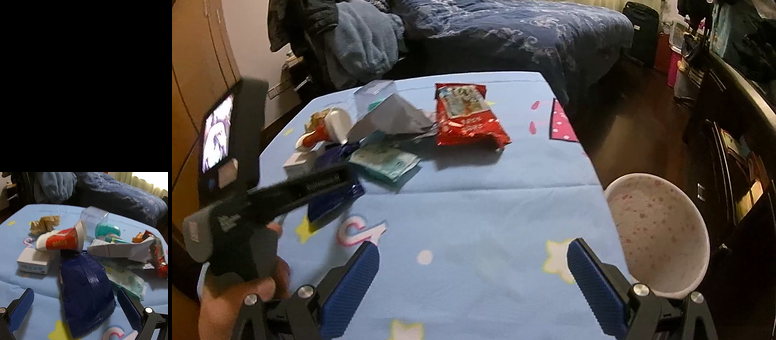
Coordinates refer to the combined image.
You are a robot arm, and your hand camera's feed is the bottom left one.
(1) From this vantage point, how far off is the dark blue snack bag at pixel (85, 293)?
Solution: Roughly 11.2 cm from the viewpoint.
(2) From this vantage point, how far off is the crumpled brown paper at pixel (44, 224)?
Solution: Roughly 19.8 cm from the viewpoint.
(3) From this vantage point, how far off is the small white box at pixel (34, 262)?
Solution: Roughly 13.4 cm from the viewpoint.
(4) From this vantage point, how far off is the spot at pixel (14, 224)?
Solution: Roughly 24.0 cm from the viewpoint.
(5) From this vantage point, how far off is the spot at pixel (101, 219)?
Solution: Roughly 20.4 cm from the viewpoint.
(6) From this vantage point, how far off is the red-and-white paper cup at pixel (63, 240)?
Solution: Roughly 13.6 cm from the viewpoint.
